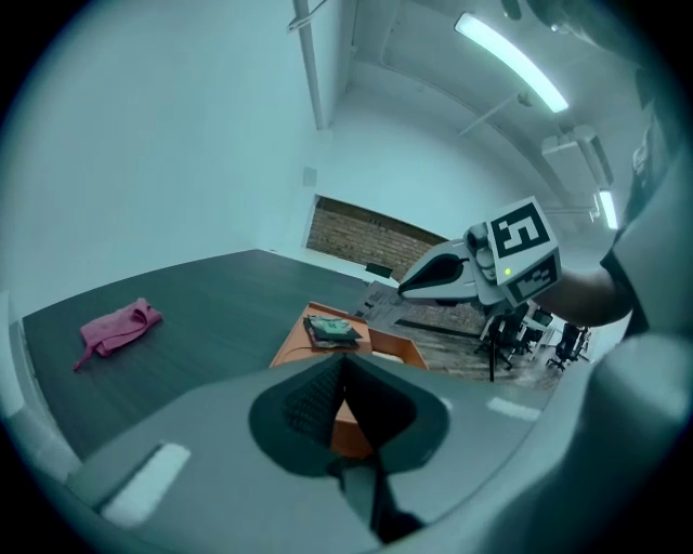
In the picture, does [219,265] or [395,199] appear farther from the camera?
[395,199]

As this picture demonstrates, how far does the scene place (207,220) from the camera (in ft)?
1.781

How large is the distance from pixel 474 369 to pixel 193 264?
8.676ft

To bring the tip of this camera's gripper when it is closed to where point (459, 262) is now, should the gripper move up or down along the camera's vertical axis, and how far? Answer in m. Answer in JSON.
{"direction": "up", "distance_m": 0.071}

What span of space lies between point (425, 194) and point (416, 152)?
0.532 metres

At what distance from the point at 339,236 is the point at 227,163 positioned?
1488 mm

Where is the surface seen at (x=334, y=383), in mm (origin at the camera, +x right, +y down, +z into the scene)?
(-5, 66, 90)

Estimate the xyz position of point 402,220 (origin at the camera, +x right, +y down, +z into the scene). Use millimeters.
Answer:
(700, -652, 1771)

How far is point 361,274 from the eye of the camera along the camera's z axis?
131.1 centimetres

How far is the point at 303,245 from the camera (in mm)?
1868

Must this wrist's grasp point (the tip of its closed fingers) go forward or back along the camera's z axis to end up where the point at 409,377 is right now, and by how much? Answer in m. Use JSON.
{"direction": "back", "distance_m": 0.044}

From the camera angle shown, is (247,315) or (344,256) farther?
(344,256)

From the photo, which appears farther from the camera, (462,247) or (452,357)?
(452,357)

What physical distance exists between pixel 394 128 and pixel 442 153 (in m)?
0.667

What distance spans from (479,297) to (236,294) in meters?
0.526

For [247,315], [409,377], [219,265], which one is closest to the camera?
[409,377]

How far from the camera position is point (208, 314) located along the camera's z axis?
29.8 centimetres

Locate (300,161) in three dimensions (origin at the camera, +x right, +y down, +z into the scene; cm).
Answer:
(-37.6, -105.5, 130.0)

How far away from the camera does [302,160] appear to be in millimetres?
1331

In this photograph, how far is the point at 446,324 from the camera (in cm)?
227.9

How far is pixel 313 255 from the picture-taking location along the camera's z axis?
1432 millimetres

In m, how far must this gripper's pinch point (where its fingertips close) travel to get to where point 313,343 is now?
0.137

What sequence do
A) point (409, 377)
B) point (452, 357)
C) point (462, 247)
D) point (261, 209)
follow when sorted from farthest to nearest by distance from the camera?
1. point (452, 357)
2. point (261, 209)
3. point (462, 247)
4. point (409, 377)

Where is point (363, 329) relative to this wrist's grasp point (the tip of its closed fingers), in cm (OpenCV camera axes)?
(3.6, 5.3, 20.8)

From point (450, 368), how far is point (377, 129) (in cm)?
284.0

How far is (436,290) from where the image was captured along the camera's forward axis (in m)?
0.181

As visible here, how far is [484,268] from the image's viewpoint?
0.142 m
